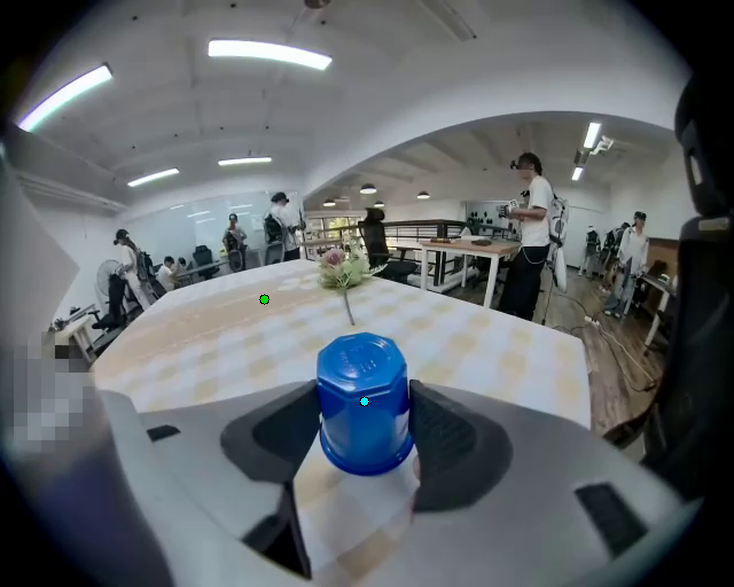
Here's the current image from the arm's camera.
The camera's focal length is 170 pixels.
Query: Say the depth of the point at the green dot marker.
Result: 39.8cm
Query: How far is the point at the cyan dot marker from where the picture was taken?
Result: 8.3cm
